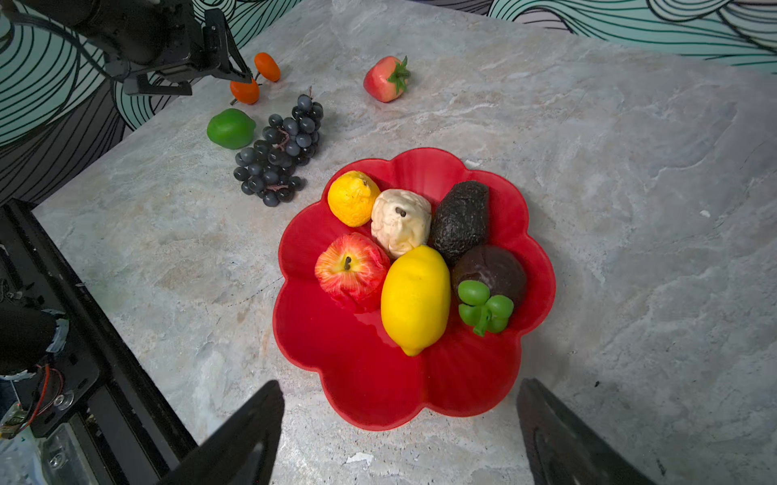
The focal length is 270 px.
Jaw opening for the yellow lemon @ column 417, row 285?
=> Around 58 millimetres, I'd say.
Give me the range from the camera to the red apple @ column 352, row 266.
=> I'd say 243 millimetres.
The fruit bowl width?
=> About 248 millimetres.
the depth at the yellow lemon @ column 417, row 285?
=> About 228 millimetres from the camera.
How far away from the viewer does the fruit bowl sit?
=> Looks like 230 millimetres.
